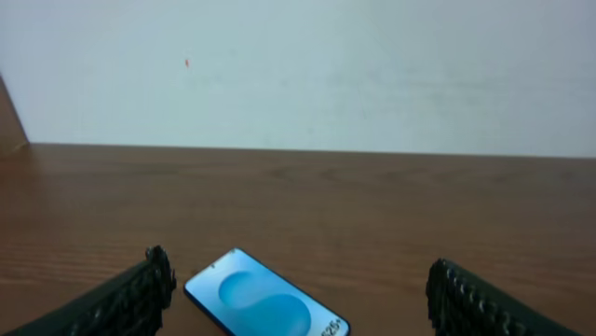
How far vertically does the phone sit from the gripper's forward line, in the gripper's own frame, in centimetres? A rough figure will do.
17cm down
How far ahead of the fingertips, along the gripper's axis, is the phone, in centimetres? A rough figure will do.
14cm
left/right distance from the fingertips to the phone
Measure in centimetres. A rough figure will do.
5cm to the left
